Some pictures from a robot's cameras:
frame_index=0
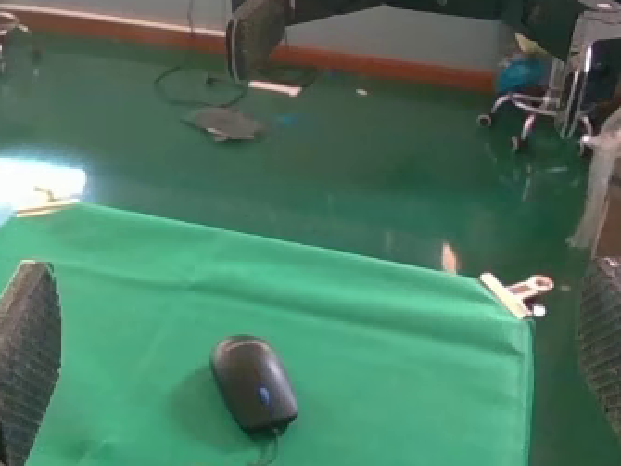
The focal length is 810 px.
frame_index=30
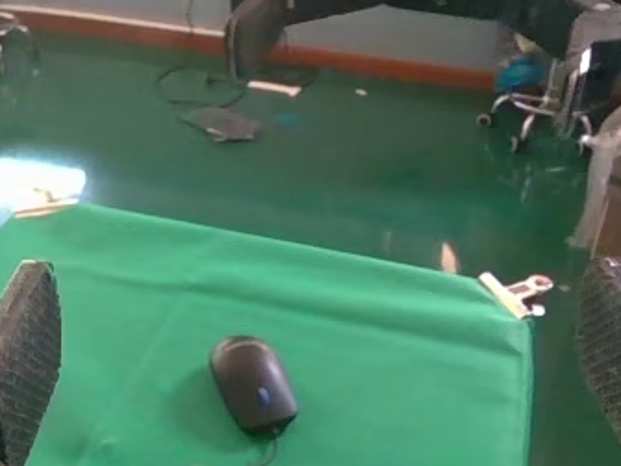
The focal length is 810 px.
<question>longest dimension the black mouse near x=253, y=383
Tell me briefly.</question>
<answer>Probably 9.1 cm.</answer>
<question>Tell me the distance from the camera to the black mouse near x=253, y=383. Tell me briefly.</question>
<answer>About 68.1 cm from the camera.</answer>
